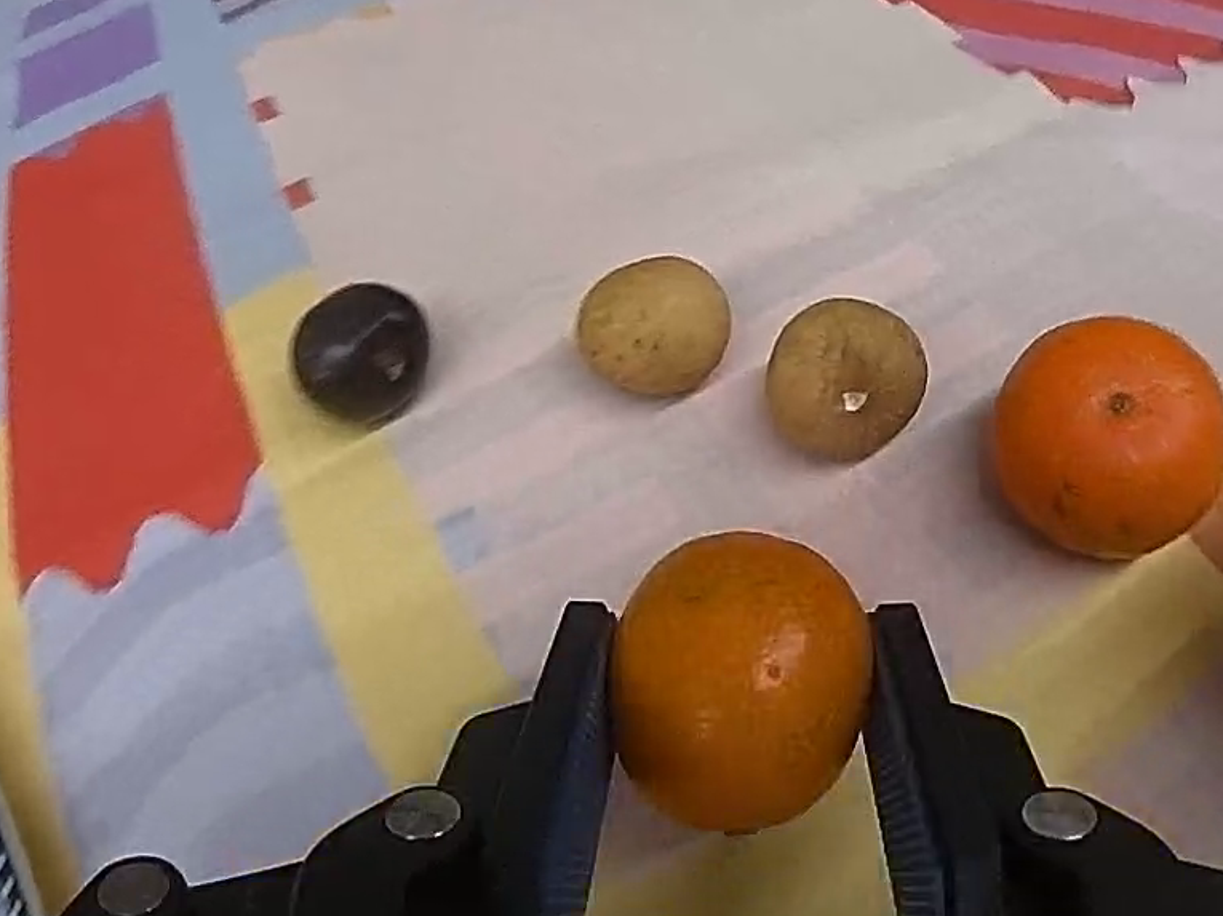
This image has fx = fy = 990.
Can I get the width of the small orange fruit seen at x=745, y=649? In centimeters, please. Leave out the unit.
2.9

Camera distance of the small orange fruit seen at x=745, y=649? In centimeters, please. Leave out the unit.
10.4

